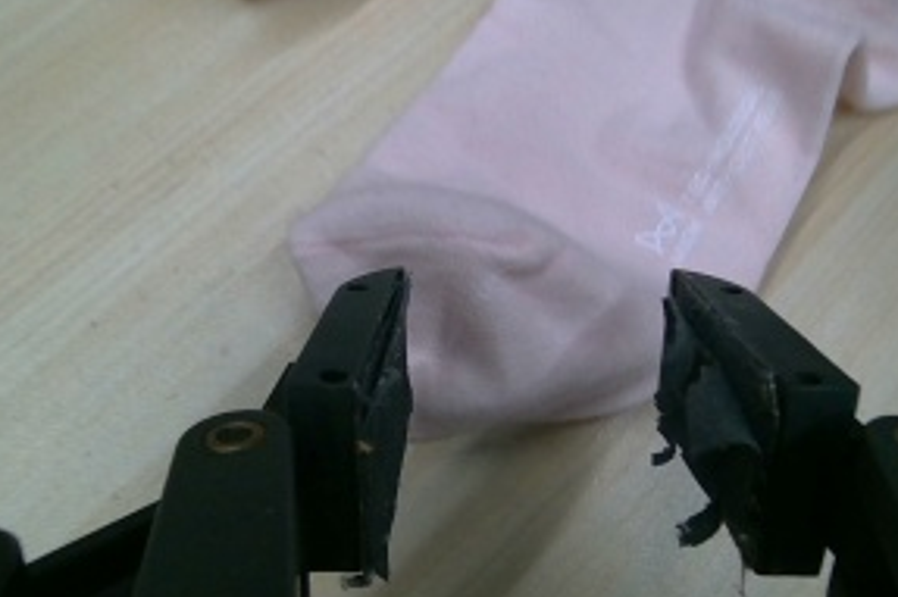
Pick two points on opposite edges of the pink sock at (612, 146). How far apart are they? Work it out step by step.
Physical span ≈ 8.2 cm
Edges: (478, 25), (759, 279)
Span in the image = √((759 − 478)² + (279 − 25)²) = 379 px
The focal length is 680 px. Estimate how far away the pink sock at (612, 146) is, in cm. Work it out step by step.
Distance = focal length × physical span / span in the image = 680 × 8.2 / 379 = 14.7 cm
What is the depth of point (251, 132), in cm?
14.1
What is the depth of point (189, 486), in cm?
6.0
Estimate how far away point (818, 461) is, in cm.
7.1
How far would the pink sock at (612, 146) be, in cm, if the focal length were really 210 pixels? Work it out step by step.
Distance = focal length × physical span / span in the image = 210 × 8.2 / 379 = 4.5 cm
